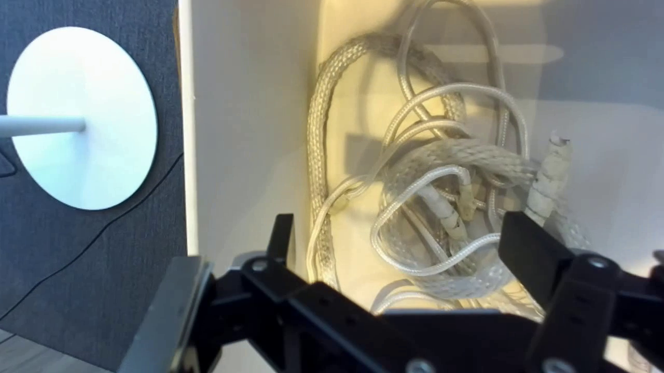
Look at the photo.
| point (99, 128) distance from viewpoint | 124 centimeters |
| point (412, 305) depth from viewpoint | 34 centimeters |
| z offset point (129, 218) from point (343, 234) | 98 centimeters |
| viewer distance to point (385, 260) | 31 centimeters |
| sensor-to-point (54, 180) distance | 133 centimeters |
| sensor-to-point (88, 123) distance | 125 centimeters |
| point (412, 305) to point (99, 128) dist | 126 centimeters |
